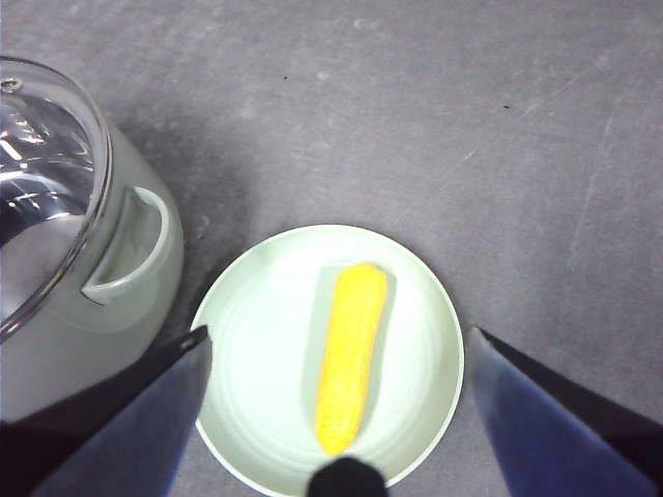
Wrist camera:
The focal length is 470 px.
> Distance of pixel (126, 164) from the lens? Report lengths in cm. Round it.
Roughly 30 cm
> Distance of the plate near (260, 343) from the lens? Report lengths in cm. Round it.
Roughly 36 cm
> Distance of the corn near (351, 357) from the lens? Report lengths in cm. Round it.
Roughly 32 cm
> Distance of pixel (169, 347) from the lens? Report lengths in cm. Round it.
Roughly 11 cm
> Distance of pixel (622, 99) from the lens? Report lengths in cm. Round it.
Roughly 44 cm
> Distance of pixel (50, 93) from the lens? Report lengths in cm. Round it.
Roughly 33 cm
